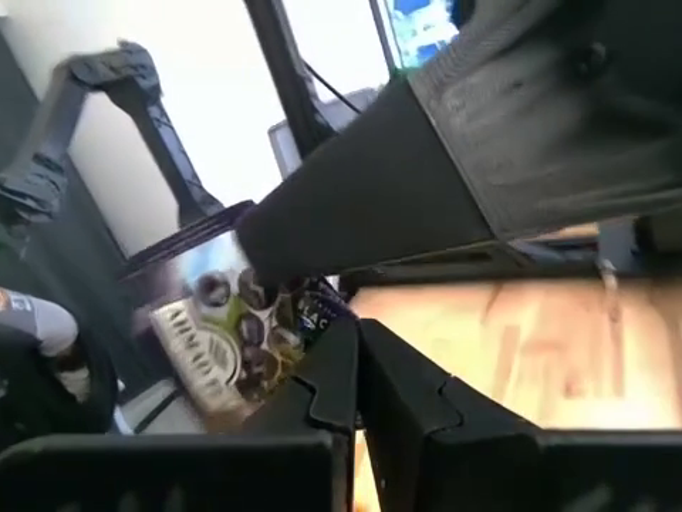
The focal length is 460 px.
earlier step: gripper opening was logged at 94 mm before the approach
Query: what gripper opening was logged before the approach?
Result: 94 mm
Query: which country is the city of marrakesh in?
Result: morocco
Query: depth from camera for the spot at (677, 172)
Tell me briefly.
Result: I'd estimate 80 millimeters.
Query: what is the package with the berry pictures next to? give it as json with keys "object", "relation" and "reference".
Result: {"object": "package with berry pictures", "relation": "next to", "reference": "black gripper fingers"}
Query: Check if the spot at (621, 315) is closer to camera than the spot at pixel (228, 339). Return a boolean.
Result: false
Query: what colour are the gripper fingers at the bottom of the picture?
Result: the gripper fingers are black.
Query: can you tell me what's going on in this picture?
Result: it's a slightly blurry, tilted view from a gripper with black fingers, with a tea package printed with dark berries by the fingertips, a big dark grey sleeve-like shape across the top, a wooden surface on the right and a robot arm on the left.
